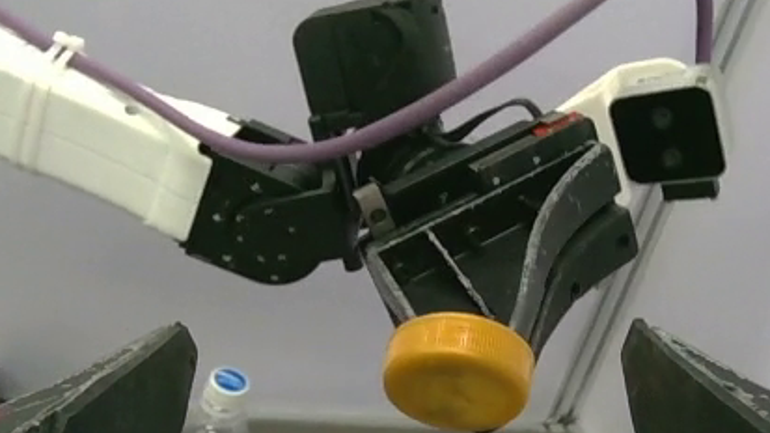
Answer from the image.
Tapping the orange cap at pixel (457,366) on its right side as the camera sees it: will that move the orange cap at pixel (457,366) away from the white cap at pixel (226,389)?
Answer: no
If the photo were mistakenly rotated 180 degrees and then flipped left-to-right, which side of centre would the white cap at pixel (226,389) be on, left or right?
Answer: left
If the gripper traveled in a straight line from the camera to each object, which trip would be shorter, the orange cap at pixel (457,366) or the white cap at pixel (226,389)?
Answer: the orange cap
